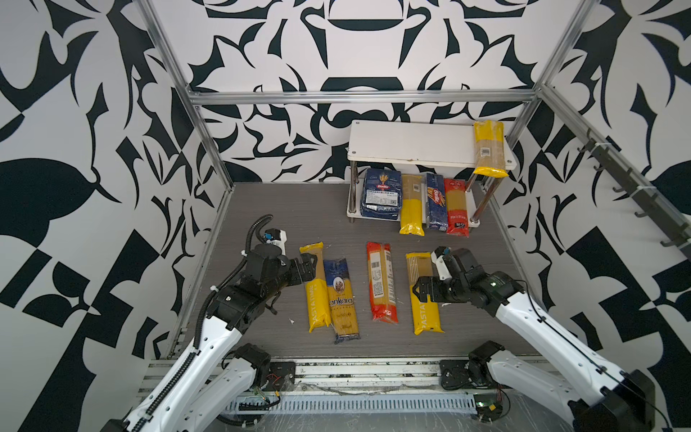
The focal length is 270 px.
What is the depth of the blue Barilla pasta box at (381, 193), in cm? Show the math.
Edges: (361, 192), (401, 194)
Real size: about 14.6 cm
Size in the image = sqrt((401 - 361)^2 + (194 - 192)^2) = 40 px
Depth = focal length * real size / size in the image = 270 * 14.6 / 40 = 98.5 cm
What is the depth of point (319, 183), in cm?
127.3
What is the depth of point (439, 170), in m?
1.24
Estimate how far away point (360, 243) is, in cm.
103.3
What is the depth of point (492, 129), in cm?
87.4
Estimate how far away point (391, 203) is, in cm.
98.8
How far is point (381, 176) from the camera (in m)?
1.07
